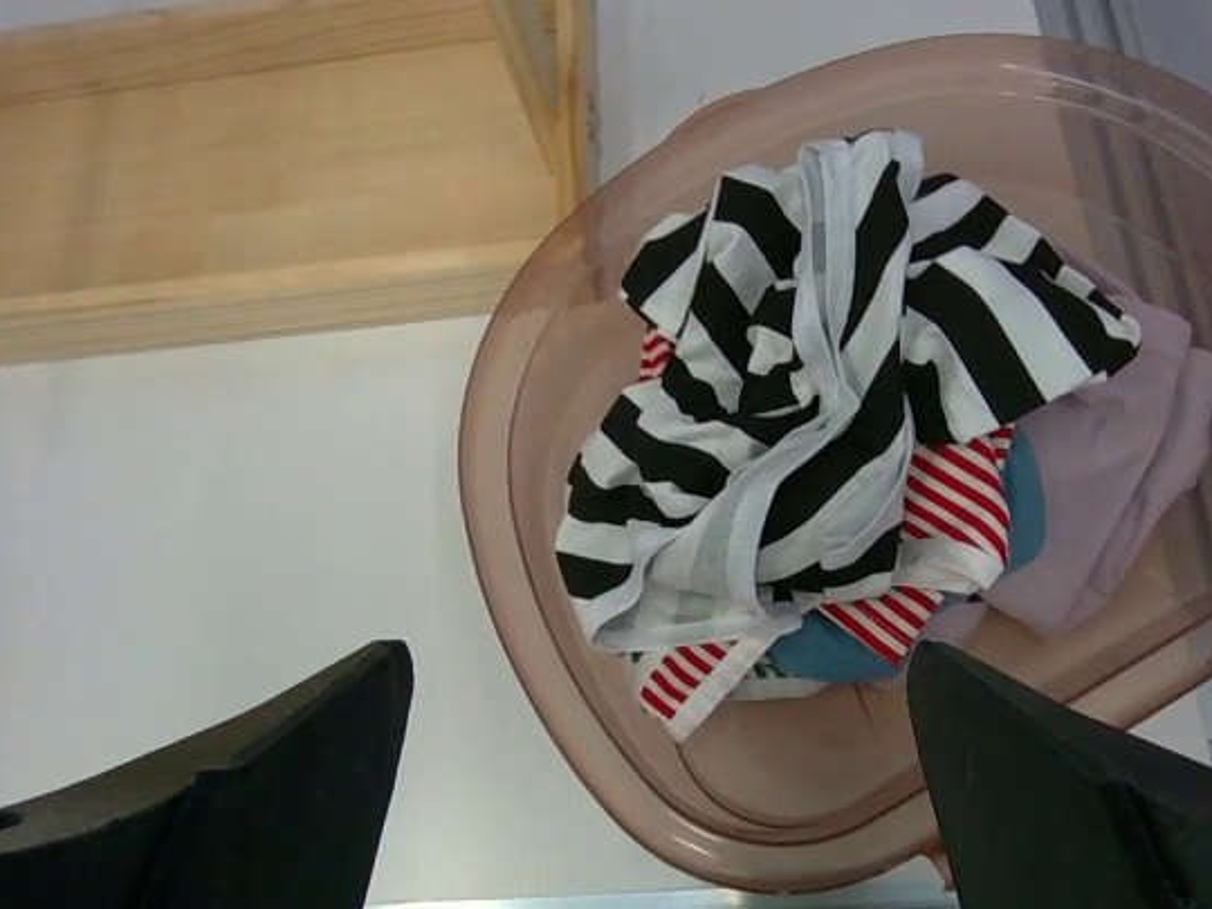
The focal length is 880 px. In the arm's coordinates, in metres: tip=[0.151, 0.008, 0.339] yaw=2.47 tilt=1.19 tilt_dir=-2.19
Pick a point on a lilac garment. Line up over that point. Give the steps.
Lilac garment: pixel (1141, 452)
Going straight down, the gripper lands at: (741, 773)
Error right in the picture ≈ 0.206 m
Error up in the picture ≈ 0.152 m
Picture right, in the arm's axes = (cos(yaw), sin(yaw)) = (cos(2.47), sin(2.47)) = (-0.783, 0.622)
Picture up, in the arm's axes = (-sin(yaw), cos(yaw)) = (-0.622, -0.783)
Move = error right × picture right + error up × picture up = 0.206 × (-0.783, 0.622) + 0.152 × (-0.622, -0.783) = (-0.256, 0.009) m
New position = tip + move = (0.151, 0.008) + (-0.256, 0.009) = (-0.105, 0.017) m
Distance to move = √((-0.256)² + 0.009²) = 0.256 m
Already lined up (within 0.02 m)? 0.256 ≥ 0.02, so no
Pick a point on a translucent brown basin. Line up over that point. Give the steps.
Translucent brown basin: pixel (501, 382)
Going straight down, the gripper lands at: (741, 773)
Error right in the picture ≈ -0.104 m
Error up in the picture ≈ 0.176 m
Picture right, in the arm's axes = (cos(yaw), sin(yaw)) = (cos(2.47), sin(2.47)) = (-0.783, 0.622)
Picture up, in the arm's axes = (-sin(yaw), cos(yaw)) = (-0.622, -0.783)
Move = error right × picture right + error up × picture up = -0.104 × (-0.783, 0.622) + 0.176 × (-0.622, -0.783) = (-0.028, -0.202) m
New position = tip + move = (0.151, 0.008) + (-0.028, -0.202) = (0.123, -0.194) m
Distance to move = √((-0.028)² + (-0.202)²) = 0.204 m
Already lined up (within 0.02 m)? 0.204 ≥ 0.02, so no
